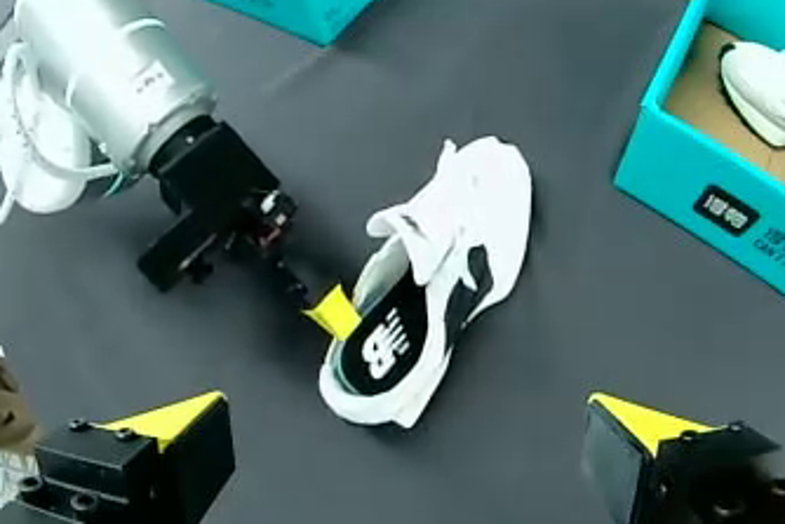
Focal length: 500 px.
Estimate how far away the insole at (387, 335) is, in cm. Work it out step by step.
Actual size: about 5.5 cm
Edge pixels: (362, 318), (418, 357)
Apparent size = sqrt((418 - 362)^2 + (357 - 318)^2) = 68 px
Distance from the camera = focal length * actual size / apparent size = 500 * 5.5 / 68 = 40.4 cm
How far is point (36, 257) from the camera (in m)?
0.606
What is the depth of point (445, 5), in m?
0.610
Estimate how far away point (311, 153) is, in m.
0.561
